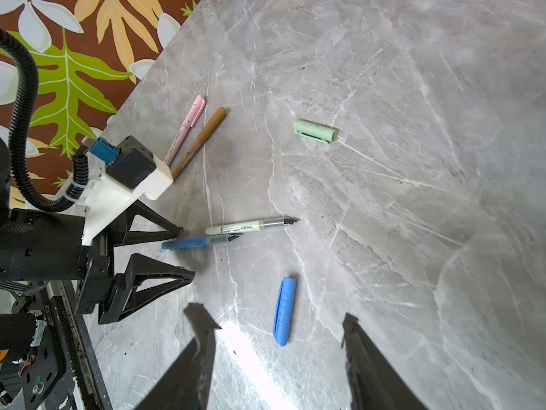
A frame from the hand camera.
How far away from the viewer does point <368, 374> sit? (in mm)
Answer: 69 mm.
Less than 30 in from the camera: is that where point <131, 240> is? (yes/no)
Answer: Yes.
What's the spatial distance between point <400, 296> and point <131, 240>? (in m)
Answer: 0.311 m.
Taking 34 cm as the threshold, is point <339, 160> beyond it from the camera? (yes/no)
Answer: No.
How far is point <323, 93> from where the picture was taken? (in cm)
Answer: 30.1 cm.
